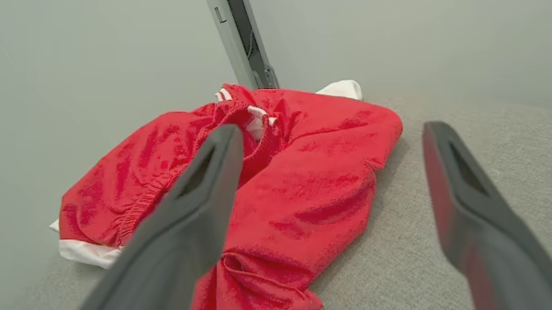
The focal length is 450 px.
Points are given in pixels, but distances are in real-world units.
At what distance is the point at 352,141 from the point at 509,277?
0.332m

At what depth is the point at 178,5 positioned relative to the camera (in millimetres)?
920

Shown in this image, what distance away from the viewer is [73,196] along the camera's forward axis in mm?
457

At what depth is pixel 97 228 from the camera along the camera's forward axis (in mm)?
439

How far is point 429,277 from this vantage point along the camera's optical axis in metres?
0.293

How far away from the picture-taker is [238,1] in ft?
4.013

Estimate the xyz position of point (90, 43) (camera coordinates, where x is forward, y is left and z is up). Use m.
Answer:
(0.857, 0.343, 0.209)

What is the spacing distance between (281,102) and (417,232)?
0.216m

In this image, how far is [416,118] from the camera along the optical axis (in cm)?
48.0

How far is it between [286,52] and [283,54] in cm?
1.4

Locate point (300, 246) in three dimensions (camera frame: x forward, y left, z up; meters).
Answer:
(0.315, -0.018, -0.061)

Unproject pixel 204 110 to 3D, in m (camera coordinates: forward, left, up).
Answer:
(0.505, 0.077, 0.050)

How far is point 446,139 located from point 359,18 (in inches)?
35.79

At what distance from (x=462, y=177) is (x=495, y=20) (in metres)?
0.746

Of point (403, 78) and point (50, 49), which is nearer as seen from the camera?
point (50, 49)

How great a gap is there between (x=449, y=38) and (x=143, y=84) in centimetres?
60.6

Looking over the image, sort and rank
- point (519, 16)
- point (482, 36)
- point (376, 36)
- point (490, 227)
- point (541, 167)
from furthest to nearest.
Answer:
point (376, 36) > point (482, 36) > point (519, 16) > point (541, 167) > point (490, 227)

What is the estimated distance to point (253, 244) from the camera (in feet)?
1.009

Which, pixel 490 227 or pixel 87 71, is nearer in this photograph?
pixel 490 227

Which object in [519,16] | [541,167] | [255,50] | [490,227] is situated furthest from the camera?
[255,50]

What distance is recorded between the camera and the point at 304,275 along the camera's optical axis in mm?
311

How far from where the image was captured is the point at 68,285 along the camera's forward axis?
0.446 meters

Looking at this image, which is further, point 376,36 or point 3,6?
point 376,36
